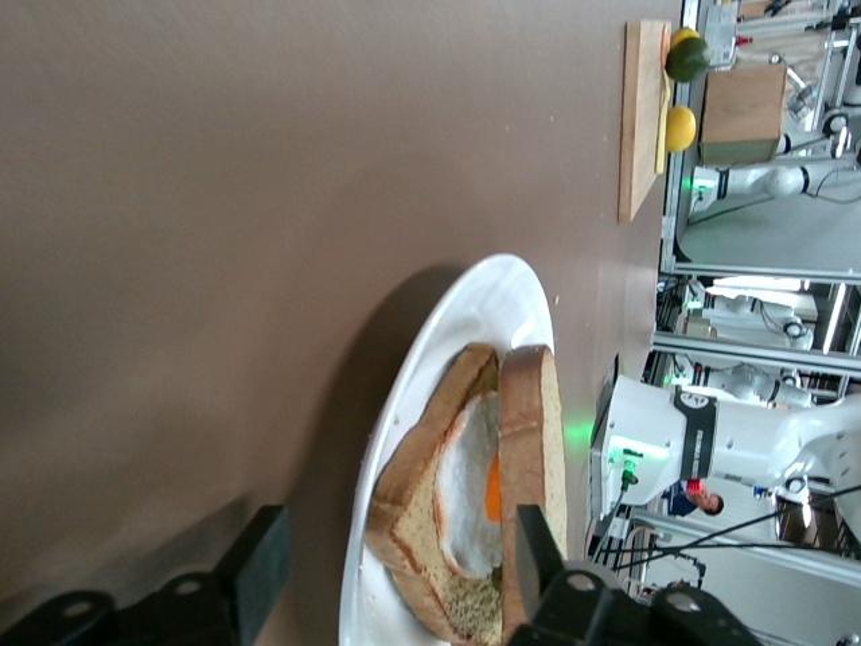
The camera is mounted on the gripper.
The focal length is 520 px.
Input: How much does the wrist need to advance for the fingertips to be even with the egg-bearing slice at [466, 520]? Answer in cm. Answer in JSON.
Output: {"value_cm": 7.1}
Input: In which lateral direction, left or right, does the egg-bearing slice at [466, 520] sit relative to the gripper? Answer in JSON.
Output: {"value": "right"}
